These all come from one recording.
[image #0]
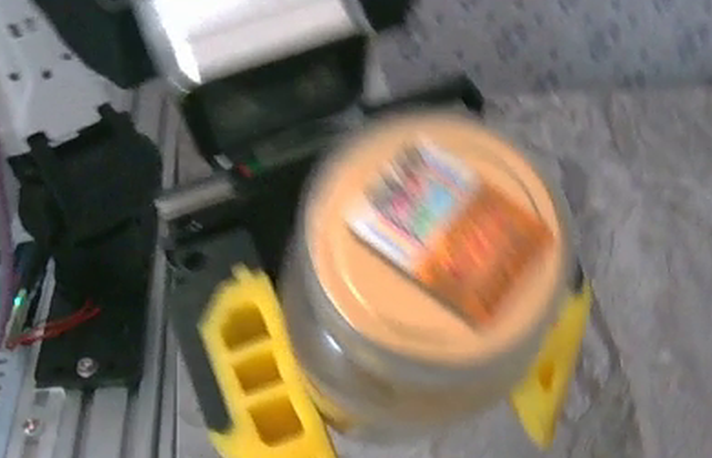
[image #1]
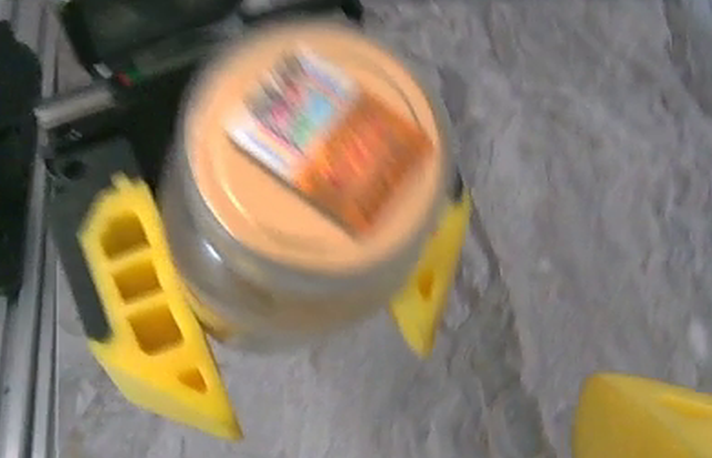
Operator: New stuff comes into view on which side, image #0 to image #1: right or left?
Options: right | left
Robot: right
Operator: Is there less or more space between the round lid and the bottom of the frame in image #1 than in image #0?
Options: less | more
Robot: more
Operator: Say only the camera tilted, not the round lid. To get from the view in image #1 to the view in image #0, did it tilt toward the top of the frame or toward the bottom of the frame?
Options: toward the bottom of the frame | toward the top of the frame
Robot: toward the top of the frame
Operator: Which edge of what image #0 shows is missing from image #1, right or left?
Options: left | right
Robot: left
